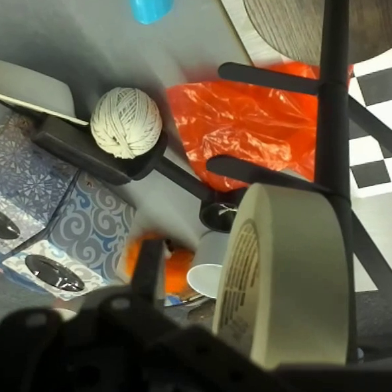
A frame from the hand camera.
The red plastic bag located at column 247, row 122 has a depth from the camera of 55.6 centimeters.
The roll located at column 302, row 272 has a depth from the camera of 14.8 centimeters.
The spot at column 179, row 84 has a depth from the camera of 56.1 centimeters.
